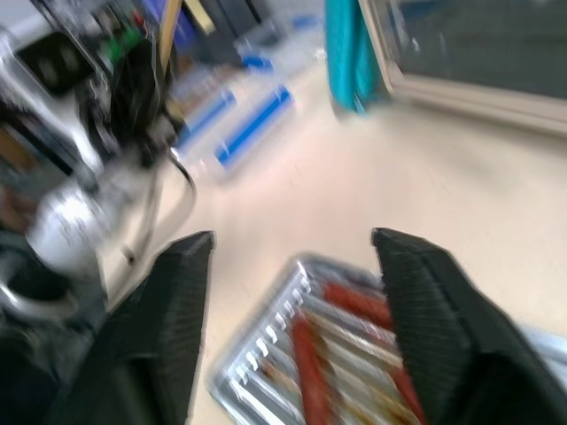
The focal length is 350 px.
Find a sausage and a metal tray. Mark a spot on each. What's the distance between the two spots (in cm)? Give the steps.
Sausage: pixel (315, 391), depth: about 22.9 cm
Metal tray: pixel (254, 382), depth: about 27.3 cm
Gap across the image: about 4.6 cm
Depth gap = 27.3 - 22.9 = 4.4 cm
Distance = sqrt(gap across the image^2 + depth gap^2) = sqrt(4.6^2 + 4.4^2) = 6.4 cm
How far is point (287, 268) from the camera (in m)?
0.35
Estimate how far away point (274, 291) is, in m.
0.34
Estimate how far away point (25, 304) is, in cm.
31.6
